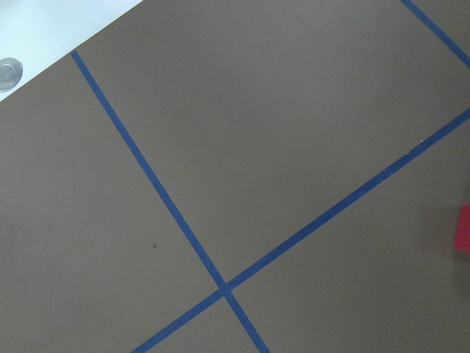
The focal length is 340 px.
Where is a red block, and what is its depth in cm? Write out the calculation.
Pixel: (463, 237)
Edges: (461, 207), (461, 250)
Size in the image = 250 - 207 = 43 px
Real size ≈ 4.8 cm
Distance from the camera = focal length · real size / size in the image = 340 · 4.8 / 43 = 38.0 cm
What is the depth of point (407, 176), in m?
0.402
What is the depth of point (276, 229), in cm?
41.0
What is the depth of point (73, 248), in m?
0.438
